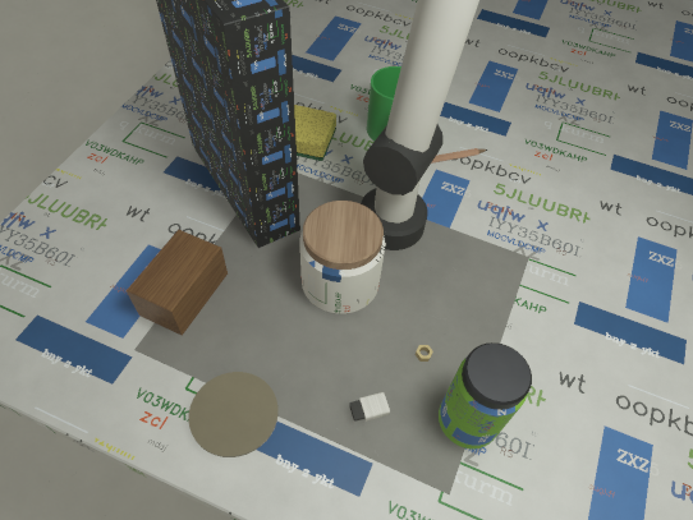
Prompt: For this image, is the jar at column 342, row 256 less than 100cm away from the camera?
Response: yes

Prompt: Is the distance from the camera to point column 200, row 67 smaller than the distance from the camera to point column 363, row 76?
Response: yes

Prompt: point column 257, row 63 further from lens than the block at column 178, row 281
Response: no

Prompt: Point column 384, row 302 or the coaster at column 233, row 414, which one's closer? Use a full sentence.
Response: Out of the coaster at column 233, row 414 and point column 384, row 302, closest to the camera is the coaster at column 233, row 414.

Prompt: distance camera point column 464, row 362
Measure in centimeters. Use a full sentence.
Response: Seen from the camera, point column 464, row 362 lies at a depth of 46.9cm.

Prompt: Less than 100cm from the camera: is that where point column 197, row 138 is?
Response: yes

